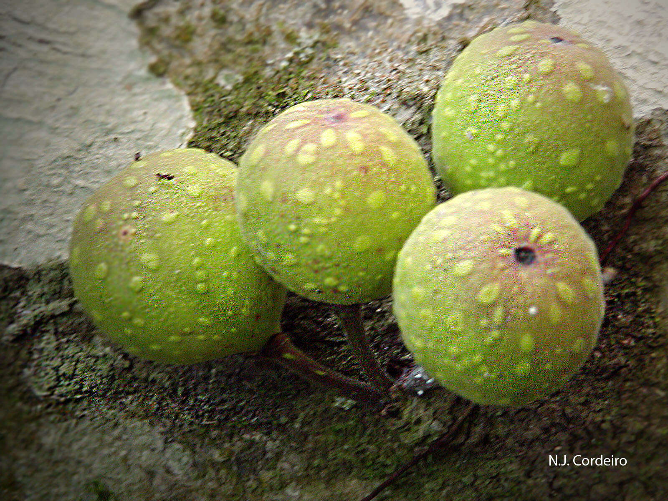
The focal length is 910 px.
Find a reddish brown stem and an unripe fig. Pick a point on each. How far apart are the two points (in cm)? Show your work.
Reddish brown stem: pixel (318, 371), depth ≈ 17.7 cm
Unripe fig: pixel (498, 295), depth ≈ 13.2 cm
Offset across the image ≈ 3.2 cm
Depth offset = 17.7 - 13.2 = 4.5 cm
Distance = sqrt(offset across the image^2 + depth offset^2) = sqrt(3.2^2 + 4.5^2) = 5.5 cm
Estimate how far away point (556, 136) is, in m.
0.149
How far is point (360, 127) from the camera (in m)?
0.149
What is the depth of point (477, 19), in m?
0.220
